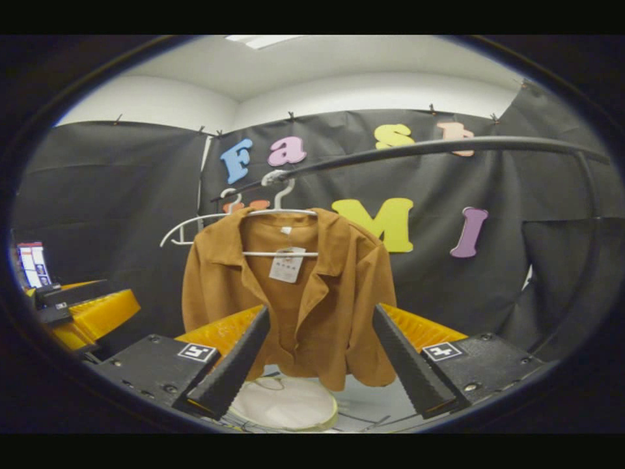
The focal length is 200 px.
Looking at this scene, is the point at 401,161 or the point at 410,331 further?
the point at 401,161

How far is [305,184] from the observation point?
89.2 cm

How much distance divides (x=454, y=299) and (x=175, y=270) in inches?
57.84

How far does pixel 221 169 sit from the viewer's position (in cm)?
105.9

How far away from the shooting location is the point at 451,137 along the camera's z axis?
60.5 cm

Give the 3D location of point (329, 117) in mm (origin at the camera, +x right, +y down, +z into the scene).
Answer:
(74, -664, 797)

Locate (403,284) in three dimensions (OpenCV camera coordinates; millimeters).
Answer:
(399, 245, 773)

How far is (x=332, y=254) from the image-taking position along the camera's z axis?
1.007 ft

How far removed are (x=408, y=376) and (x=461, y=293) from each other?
908 millimetres

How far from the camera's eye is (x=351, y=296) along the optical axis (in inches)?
12.20

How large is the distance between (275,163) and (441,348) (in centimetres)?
101.4

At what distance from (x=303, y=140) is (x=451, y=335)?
99.0 centimetres

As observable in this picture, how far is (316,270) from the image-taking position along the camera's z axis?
0.992 feet

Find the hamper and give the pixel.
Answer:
[283,404]

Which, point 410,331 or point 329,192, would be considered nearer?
point 410,331

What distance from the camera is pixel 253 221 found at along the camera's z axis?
0.347 meters

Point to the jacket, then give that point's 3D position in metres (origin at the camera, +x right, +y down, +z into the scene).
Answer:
(292,296), at (-0.039, 0.132, 0.360)

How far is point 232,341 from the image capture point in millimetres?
87
